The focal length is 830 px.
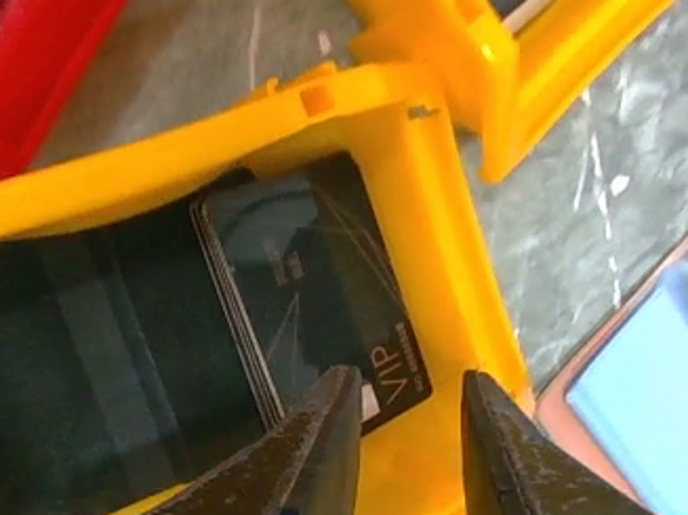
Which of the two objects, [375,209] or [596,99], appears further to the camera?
[596,99]

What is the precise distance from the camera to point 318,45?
0.899ft

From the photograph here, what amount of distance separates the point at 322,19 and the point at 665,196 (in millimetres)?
156

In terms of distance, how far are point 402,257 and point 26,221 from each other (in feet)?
0.41

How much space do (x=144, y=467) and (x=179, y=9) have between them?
139 millimetres

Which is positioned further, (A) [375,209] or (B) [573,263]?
(B) [573,263]

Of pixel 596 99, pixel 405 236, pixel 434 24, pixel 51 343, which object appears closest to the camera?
pixel 434 24

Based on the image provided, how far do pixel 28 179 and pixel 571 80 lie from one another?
0.17 m

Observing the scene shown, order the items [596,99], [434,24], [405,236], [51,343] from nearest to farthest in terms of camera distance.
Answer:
[434,24] < [51,343] < [405,236] < [596,99]

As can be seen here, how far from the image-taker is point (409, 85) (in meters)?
0.22

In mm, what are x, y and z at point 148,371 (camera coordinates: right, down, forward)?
(-58, 34, 249)

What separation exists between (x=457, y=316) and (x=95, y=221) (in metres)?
0.11

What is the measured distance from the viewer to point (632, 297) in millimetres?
318

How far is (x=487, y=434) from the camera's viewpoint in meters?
0.12

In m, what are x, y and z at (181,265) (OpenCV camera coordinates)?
(-0.048, 0.003, 0.252)

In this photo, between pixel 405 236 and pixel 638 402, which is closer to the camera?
pixel 405 236

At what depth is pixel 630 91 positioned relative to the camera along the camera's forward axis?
31.7cm

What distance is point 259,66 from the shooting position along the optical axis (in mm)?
268

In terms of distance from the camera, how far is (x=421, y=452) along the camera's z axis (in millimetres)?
262

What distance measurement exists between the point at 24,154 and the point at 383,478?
13.1cm

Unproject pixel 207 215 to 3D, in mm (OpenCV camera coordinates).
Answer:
(-40, -12, 250)

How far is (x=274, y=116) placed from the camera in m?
0.19

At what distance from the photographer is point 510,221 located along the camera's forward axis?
0.30 meters
